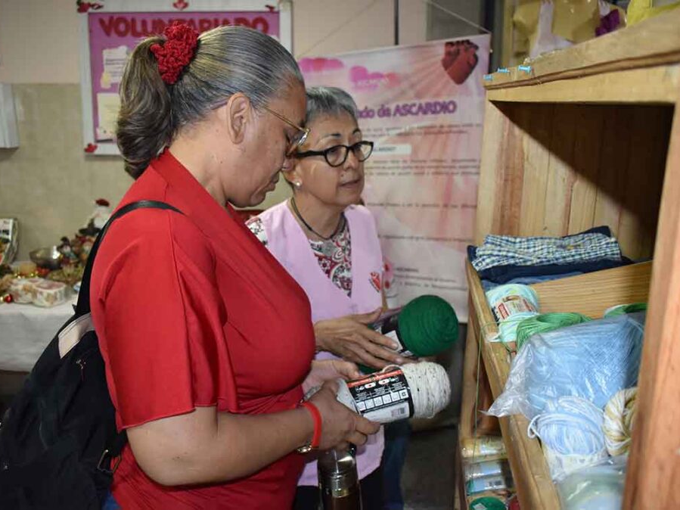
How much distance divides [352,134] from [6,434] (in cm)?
113

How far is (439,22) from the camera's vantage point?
2678 millimetres

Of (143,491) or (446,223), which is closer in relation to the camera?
(143,491)

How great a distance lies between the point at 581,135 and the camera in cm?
135

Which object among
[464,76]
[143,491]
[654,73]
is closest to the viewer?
[654,73]

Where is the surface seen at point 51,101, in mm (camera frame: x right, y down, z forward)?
(-1557, -830, 3011)

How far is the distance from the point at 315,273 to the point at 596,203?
2.46 ft

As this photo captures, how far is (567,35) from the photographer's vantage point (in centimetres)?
193

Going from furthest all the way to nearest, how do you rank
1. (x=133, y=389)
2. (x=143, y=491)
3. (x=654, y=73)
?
(x=143, y=491)
(x=133, y=389)
(x=654, y=73)

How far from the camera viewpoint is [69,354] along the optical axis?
909mm

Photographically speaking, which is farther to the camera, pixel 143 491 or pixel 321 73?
pixel 321 73

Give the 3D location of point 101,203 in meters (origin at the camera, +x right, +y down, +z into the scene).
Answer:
(-1.25, -0.27, 2.94)

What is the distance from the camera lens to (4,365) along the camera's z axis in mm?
2498

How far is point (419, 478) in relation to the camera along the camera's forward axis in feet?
8.76

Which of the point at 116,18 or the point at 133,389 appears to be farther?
the point at 116,18

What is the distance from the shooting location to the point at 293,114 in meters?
0.99

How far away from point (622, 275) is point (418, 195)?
1649 mm

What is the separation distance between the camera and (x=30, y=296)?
251cm

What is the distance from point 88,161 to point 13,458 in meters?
2.46

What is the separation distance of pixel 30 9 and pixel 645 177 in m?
3.04

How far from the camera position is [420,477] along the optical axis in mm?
2684

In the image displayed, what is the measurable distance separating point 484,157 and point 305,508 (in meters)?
1.01

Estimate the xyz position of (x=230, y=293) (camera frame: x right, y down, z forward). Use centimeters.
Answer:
(-17, 6, 89)
